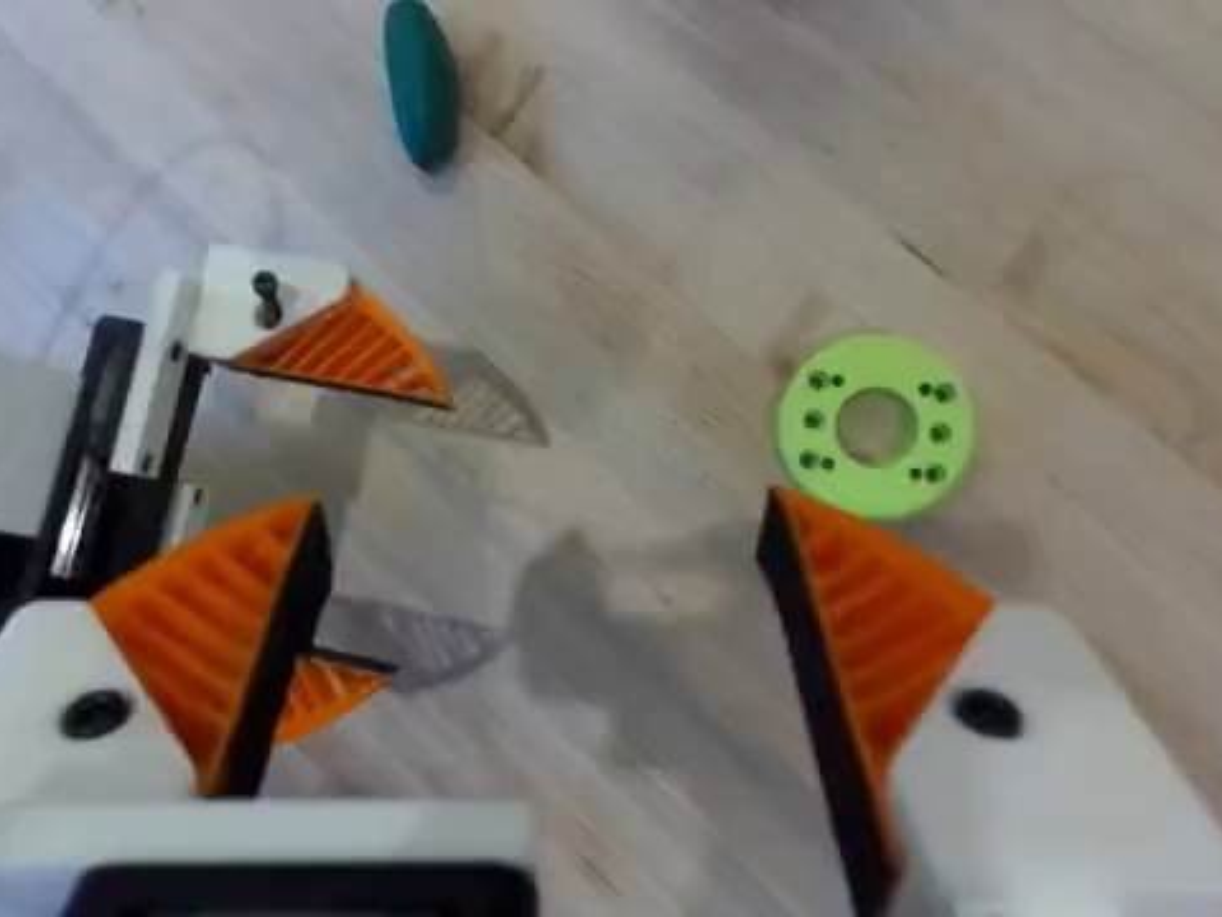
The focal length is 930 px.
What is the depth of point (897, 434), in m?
0.453
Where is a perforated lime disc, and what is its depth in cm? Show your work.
Pixel: (874, 426)
Edges: (789, 381), (965, 469)
Size in the image = √((965 − 789)² + (469 − 381)²) = 197 px
Real size ≈ 9.0 cm
Depth = focal length × real size / size in the image = 930 × 9.0 / 197 = 42.5 cm
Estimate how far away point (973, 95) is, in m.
0.463
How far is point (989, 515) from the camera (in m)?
0.451
